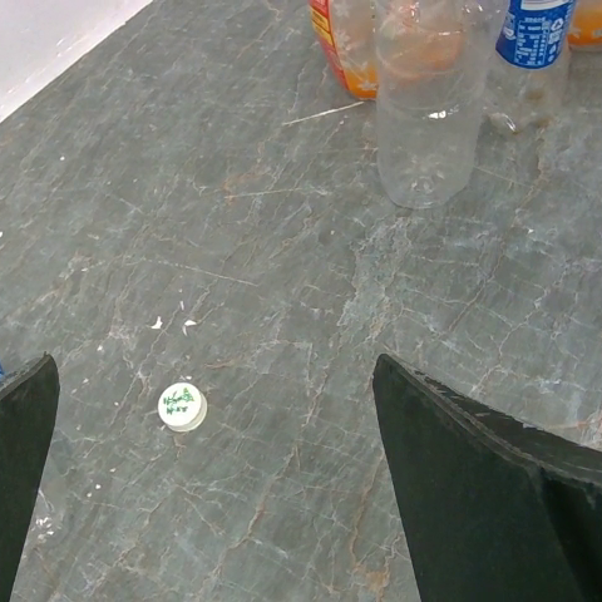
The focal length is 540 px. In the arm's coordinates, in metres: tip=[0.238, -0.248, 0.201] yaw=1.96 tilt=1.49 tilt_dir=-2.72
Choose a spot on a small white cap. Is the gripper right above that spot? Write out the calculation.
Small white cap: at (182, 401)
Spot straight below the gripper: (315, 522)
Error right in the picture ≈ -0.075 m
Error up in the picture ≈ 0.074 m
Picture right, in the arm's axes = (cos(yaw), sin(yaw)) = (cos(1.96), sin(1.96)) = (-0.379, 0.925)
Picture up, in the arm's axes = (-sin(yaw), cos(yaw)) = (-0.925, -0.379)
Move = error right × picture right + error up × picture up = -0.075 × (-0.379, 0.925) + 0.074 × (-0.925, -0.379) = (-0.040, -0.097) m
Goal = tip + move = (0.238, -0.248) + (-0.040, -0.097) = (0.198, -0.345) m
Distance to move = √((-0.040)² + (-0.097)²) = 0.105 m
Lined up (within 0.02 m)? 0.105 ≥ 0.02, so no
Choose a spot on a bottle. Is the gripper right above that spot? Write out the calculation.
Bottle: at (434, 31)
Spot straight below the gripper: (315, 522)
Error right in the picture ≈ 0.103 m
Error up in the picture ≈ 0.207 m
Picture right, in the arm's axes = (cos(yaw), sin(yaw)) = (cos(1.96), sin(1.96)) = (-0.379, 0.925)
Picture up, in the arm's axes = (-sin(yaw), cos(yaw)) = (-0.925, -0.379)
Move = error right × picture right + error up × picture up = 0.103 × (-0.379, 0.925) + 0.207 × (-0.925, -0.379) = (-0.231, 0.017) m
Goal = tip + move = (0.238, -0.248) + (-0.231, 0.017) = (0.007, -0.231) m
Distance to move = √((-0.231)² + 0.017²) = 0.232 m
Lined up (within 0.02 m)? 0.232 ≥ 0.02, so no
